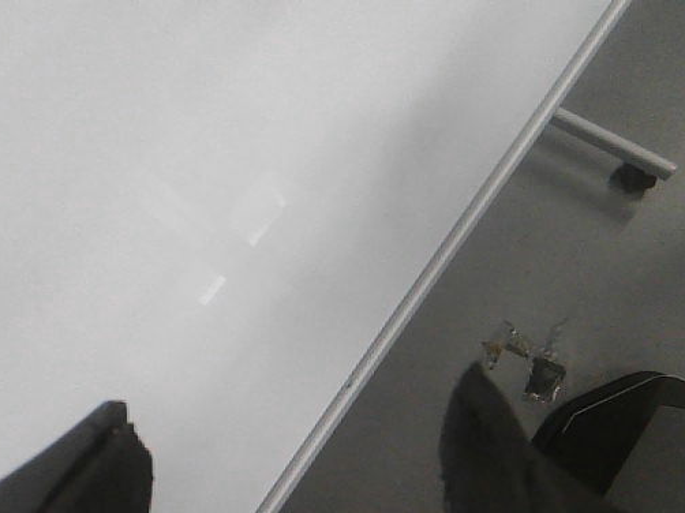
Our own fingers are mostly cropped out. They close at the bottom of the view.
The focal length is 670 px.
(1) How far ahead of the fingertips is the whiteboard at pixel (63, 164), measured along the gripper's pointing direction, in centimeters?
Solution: 20.5 cm.
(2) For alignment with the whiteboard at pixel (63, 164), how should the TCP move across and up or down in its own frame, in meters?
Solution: Left: 0.099 m, up: 0.023 m.
